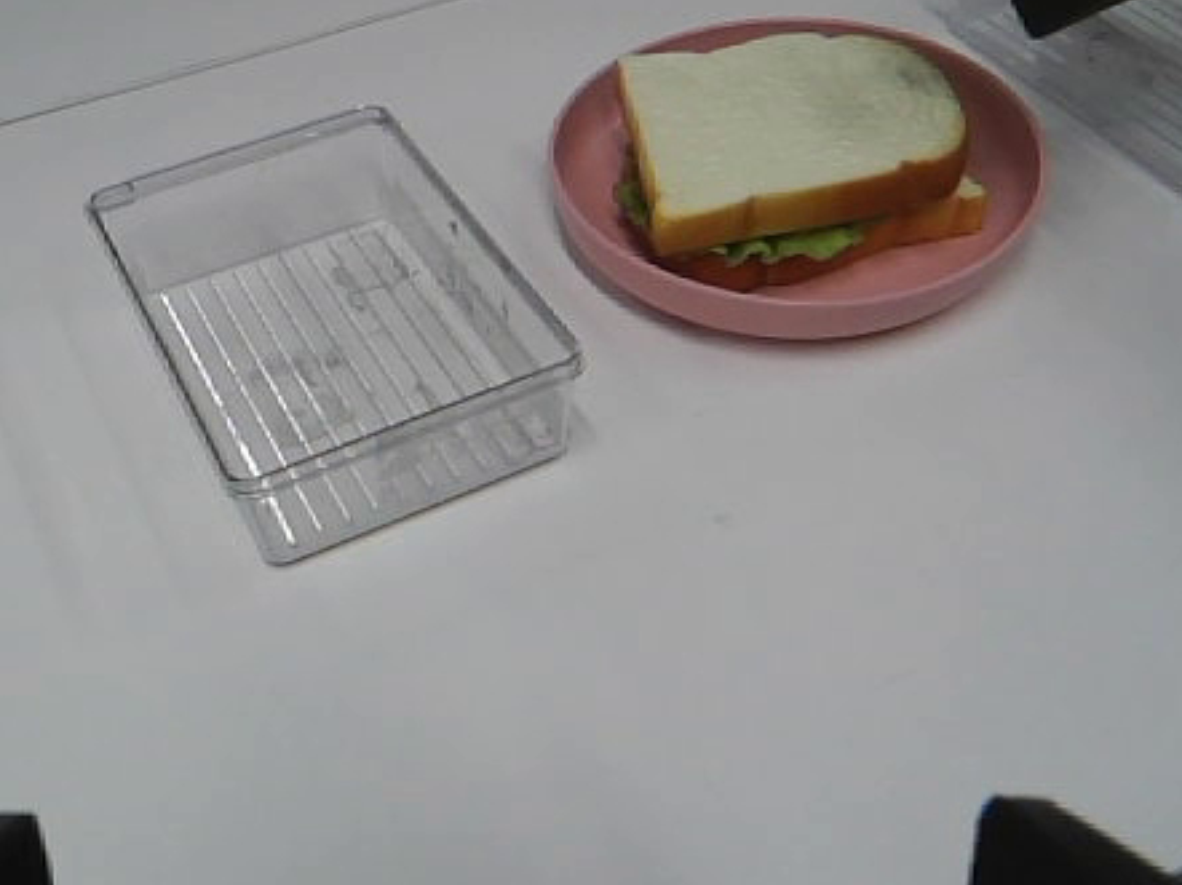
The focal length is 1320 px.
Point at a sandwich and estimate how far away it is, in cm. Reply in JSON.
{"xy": [792, 129], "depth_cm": 53.4}
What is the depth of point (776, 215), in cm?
51.6
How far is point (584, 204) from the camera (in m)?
0.58
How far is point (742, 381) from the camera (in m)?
0.52
